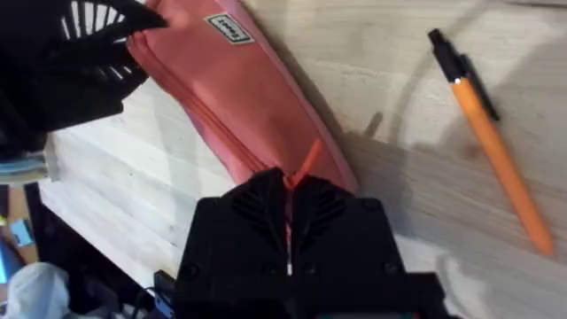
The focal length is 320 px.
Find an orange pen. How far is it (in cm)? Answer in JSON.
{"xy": [492, 145], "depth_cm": 18.8}
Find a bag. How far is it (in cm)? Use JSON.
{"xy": [239, 93], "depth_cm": 21.2}
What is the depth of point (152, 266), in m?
0.498
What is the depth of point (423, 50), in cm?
20.4
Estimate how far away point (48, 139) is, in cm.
60.6
